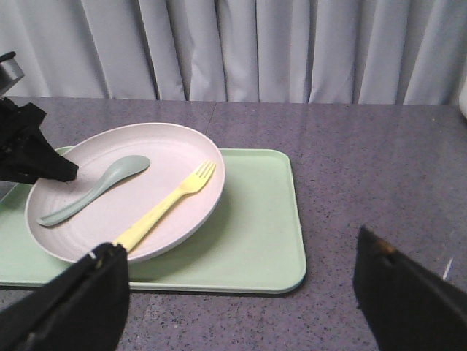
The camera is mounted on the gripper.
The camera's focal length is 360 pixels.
whats the distance gripper tips -> the spoon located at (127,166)
Roughly is fine.

43 centimetres

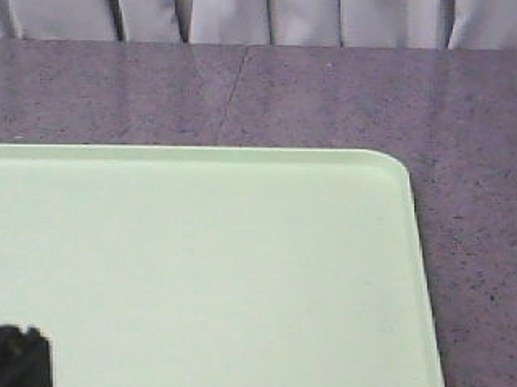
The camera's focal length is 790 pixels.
whats the distance gripper tips -> the light-green tray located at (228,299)
Roughly is fine.

33 centimetres

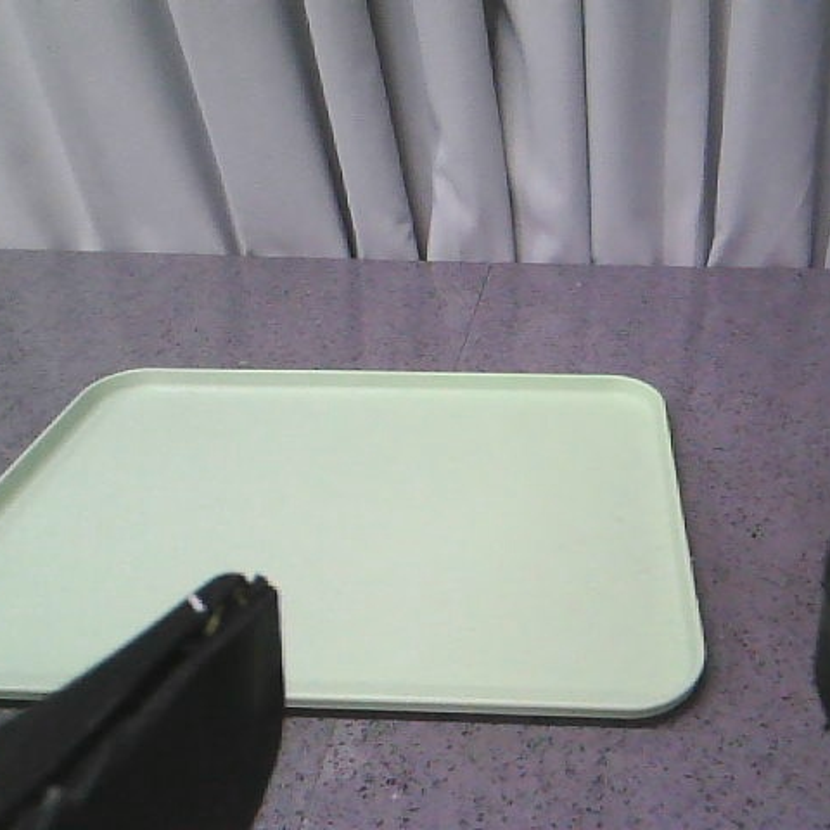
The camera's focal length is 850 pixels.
whats the distance gripper tips -> the light-green tray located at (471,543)
Roughly is fine.

33 centimetres

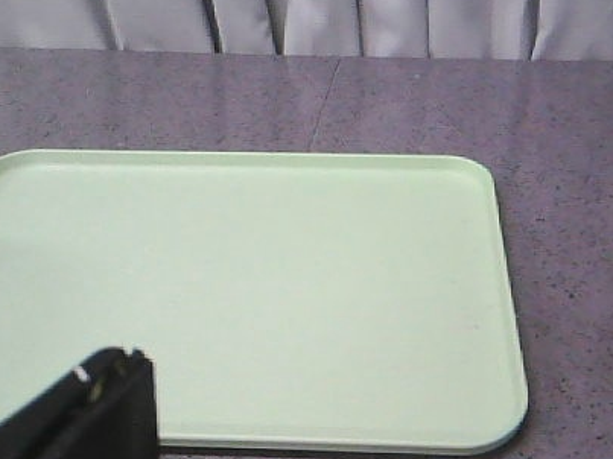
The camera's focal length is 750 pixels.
whats the distance gripper tips -> the light-green tray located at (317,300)
Roughly is fine.

33 centimetres

